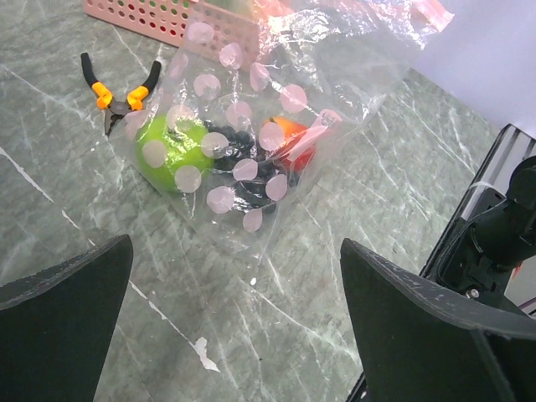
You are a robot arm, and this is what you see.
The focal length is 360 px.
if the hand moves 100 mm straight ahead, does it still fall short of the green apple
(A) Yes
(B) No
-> A
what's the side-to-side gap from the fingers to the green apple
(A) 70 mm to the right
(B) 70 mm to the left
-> B
